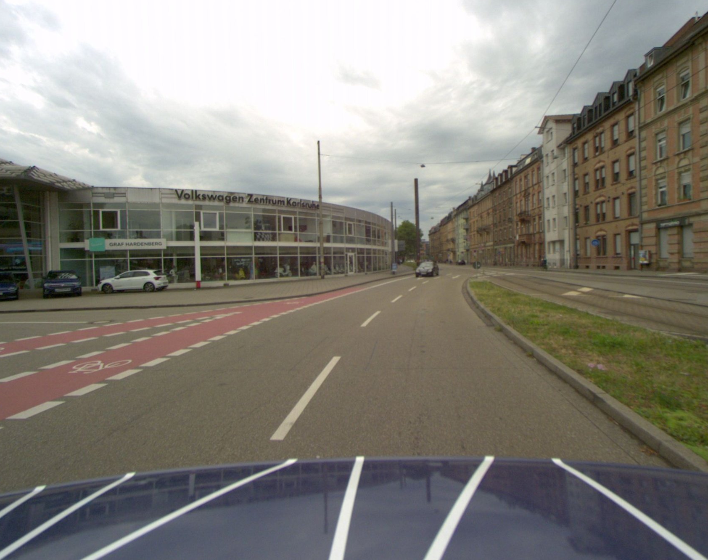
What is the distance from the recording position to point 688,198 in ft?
84.7

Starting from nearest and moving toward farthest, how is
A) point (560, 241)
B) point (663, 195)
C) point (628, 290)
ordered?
point (628, 290) → point (663, 195) → point (560, 241)

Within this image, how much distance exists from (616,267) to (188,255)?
3802 cm

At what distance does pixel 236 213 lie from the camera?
1178 inches

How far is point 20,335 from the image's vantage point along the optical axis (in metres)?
11.1

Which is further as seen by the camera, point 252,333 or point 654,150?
point 654,150

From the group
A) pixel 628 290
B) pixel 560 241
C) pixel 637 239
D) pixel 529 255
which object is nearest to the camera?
pixel 628 290

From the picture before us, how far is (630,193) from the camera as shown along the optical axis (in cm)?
3206

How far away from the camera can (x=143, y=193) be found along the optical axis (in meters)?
27.2

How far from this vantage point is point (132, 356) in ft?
25.8

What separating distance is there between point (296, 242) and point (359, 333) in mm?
25396

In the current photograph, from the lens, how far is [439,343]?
768 cm

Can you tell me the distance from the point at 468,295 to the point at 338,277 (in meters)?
21.2

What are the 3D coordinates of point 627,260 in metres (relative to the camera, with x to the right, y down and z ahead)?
(23.83, -1.74, 33.03)

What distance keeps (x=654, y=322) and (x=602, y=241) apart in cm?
3349

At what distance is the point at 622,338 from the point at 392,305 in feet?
29.2

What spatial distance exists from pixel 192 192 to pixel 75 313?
13732 mm

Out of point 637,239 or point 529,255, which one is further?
point 529,255

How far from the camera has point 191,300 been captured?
20.5 m

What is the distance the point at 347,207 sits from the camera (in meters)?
39.2

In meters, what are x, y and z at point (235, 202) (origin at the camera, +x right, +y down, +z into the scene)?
(-9.25, -6.07, 29.74)

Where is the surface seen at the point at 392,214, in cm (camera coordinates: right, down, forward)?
(412, -710, 4121)

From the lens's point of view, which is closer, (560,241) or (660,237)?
(660,237)
